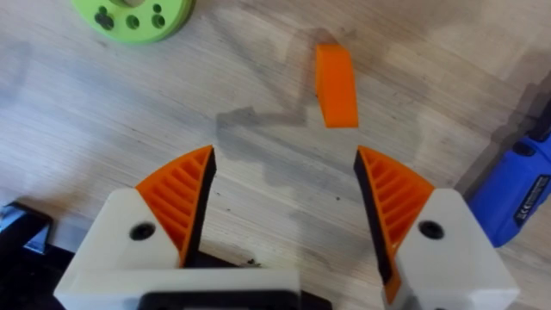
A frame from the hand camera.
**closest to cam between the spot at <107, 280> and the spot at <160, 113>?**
The spot at <107, 280>.

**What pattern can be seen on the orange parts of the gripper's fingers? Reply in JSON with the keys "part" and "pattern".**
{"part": "orange gripper fingers", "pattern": "parallel ribs"}

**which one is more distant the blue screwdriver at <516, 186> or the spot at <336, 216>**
The spot at <336, 216>.

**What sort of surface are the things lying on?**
They are lying on a pale surface with a wood grain look.

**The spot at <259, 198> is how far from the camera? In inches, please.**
12.7in.

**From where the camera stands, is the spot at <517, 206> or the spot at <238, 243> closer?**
The spot at <517, 206>.

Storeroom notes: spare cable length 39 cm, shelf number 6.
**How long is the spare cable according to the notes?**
The notes say that the spare cable is 39 cm long.

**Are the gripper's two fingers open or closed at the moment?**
The two fingers are open, with a wide gap between them.

